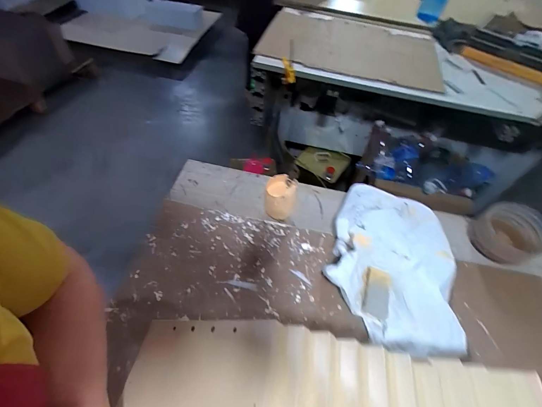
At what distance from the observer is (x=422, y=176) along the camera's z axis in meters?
1.263

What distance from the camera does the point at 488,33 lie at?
104.0cm

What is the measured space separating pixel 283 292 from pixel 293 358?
171mm

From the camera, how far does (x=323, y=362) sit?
10.34 inches

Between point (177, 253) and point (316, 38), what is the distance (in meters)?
0.996

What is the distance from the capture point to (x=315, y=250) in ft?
1.582

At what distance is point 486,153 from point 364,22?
2.739 ft

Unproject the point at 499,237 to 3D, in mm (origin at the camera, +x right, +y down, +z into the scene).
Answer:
(393, 59, 483)

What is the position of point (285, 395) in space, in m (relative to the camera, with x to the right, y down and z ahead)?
(0.012, 0.167, 0.245)

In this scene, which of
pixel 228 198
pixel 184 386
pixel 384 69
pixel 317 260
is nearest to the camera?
pixel 184 386

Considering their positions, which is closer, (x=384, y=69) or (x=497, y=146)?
(x=384, y=69)

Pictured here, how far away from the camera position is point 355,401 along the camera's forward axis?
0.815 feet

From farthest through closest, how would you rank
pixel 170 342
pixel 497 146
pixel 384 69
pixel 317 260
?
pixel 497 146 → pixel 384 69 → pixel 317 260 → pixel 170 342

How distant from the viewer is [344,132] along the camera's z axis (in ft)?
4.688

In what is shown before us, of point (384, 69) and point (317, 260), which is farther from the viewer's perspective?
point (384, 69)

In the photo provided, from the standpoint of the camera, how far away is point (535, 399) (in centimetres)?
25.4

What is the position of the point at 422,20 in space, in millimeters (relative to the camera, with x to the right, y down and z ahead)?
(681, -824, 1265)

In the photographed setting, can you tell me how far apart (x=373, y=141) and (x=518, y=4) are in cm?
77.2

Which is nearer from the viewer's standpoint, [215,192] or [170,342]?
[170,342]

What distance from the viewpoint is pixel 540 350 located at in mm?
415

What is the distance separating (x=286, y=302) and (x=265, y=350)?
6.18 inches

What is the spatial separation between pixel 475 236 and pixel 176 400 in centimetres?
55.1

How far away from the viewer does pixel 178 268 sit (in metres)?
0.441
